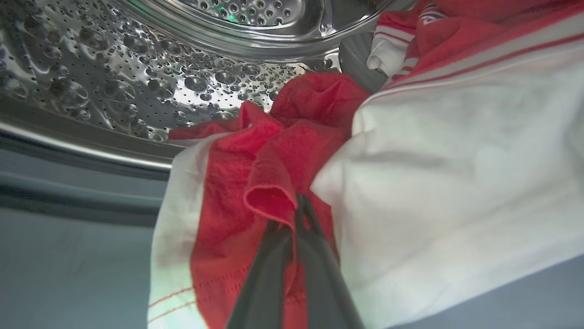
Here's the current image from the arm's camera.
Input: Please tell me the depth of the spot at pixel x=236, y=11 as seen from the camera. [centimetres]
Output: Looks like 29.3 centimetres.
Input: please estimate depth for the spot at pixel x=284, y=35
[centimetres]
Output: Close to 30.9 centimetres.
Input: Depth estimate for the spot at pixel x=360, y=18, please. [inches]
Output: About 11.7 inches.
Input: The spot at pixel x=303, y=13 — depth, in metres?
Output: Close to 0.294 metres.
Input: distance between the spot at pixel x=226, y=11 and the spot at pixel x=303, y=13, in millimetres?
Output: Roughly 104 millimetres.
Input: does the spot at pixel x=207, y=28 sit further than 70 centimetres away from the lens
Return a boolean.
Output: False
